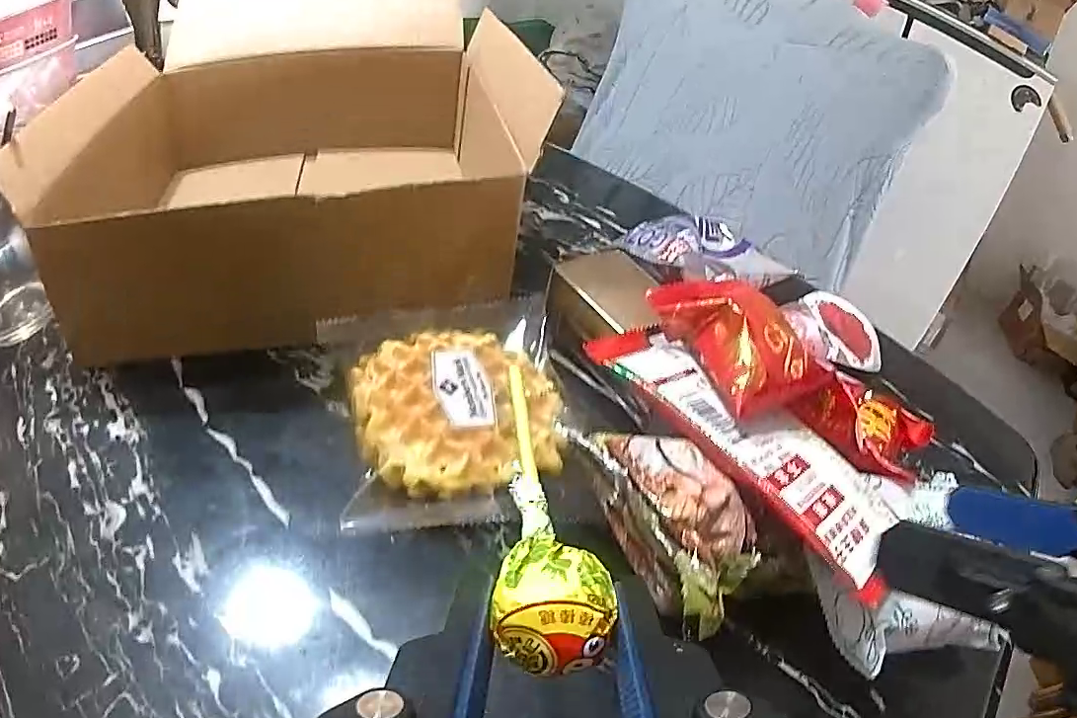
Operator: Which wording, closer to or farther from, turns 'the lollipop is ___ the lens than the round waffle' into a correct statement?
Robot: closer to
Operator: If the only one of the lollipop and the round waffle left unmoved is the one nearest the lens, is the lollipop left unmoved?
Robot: yes
